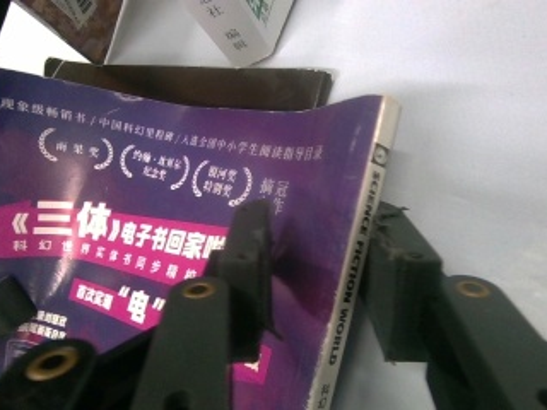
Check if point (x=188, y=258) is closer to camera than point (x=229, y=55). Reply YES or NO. YES.
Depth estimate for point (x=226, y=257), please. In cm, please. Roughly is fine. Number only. 8
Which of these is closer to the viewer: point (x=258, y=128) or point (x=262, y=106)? point (x=258, y=128)
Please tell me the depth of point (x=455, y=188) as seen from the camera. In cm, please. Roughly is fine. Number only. 10
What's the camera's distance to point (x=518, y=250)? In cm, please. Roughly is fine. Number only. 9
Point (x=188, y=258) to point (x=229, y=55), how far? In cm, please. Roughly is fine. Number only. 8
